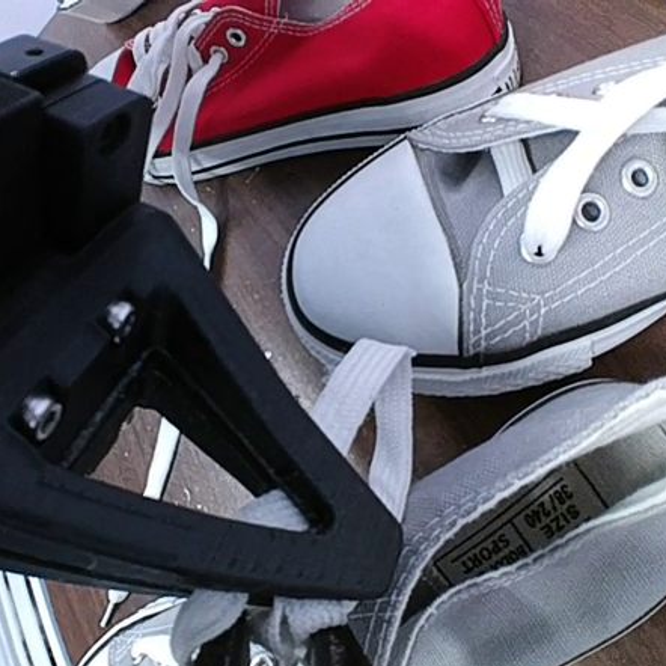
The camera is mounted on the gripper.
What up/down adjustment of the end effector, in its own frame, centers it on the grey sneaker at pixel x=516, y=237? Up 6.9 centimetres.
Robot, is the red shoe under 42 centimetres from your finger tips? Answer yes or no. Yes.
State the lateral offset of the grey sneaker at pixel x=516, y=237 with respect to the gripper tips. Right 5.7 centimetres.
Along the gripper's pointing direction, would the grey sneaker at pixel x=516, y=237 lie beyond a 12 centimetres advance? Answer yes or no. No.
